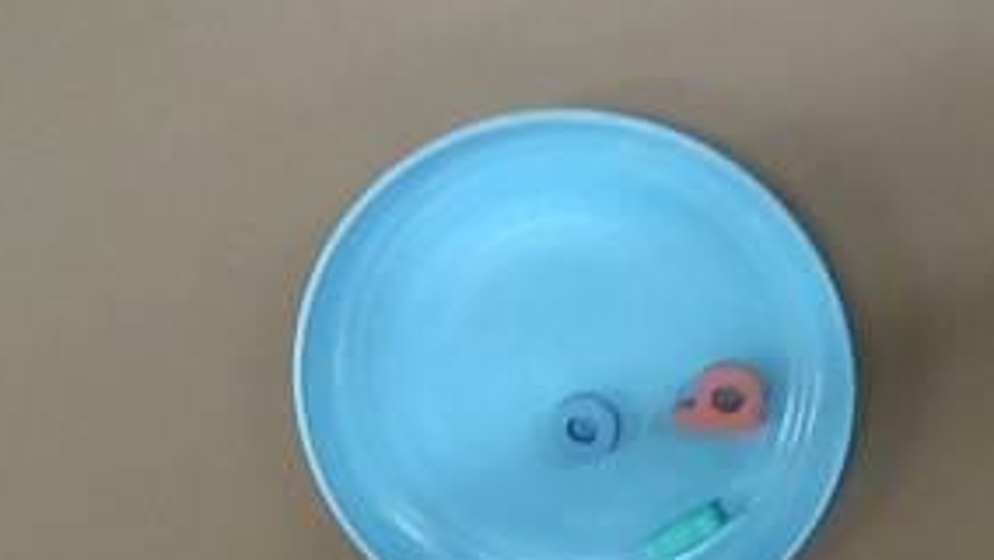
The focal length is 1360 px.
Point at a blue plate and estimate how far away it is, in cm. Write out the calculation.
Pixel: (530, 309)
Opposite edges: (295, 381), (852, 381)
Apparent span = 852 - 295 = 557 px
Real span ≈ 19.7 cm
Depth = focal length × real span / apparent span = 1360 × 19.7 / 557 = 48.1 cm
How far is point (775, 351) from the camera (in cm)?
48.5
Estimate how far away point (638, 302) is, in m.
0.488
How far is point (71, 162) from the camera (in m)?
0.494
